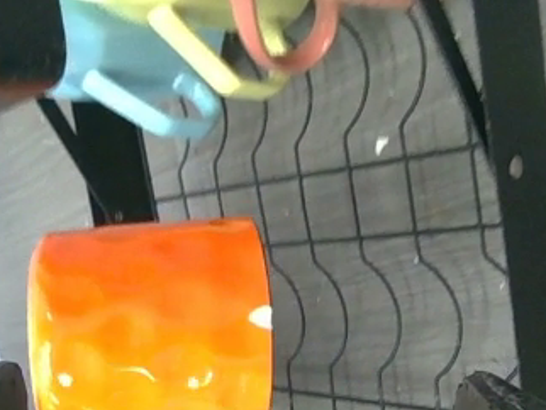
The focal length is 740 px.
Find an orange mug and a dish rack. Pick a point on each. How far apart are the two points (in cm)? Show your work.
Orange mug: pixel (150, 309), depth ~ 26.2 cm
Dish rack: pixel (419, 285), depth ~ 38.0 cm
Offset in the image plane ~ 12.3 cm
Depth offset = 38.0 - 26.2 = 11.8 cm
Distance = sqrt(offset in the image plane**2 + depth offset**2) = sqrt(12.3**2 + 11.8**2) = 17.0 cm
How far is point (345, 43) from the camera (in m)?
0.386
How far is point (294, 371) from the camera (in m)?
0.445
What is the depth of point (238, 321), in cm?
26.5
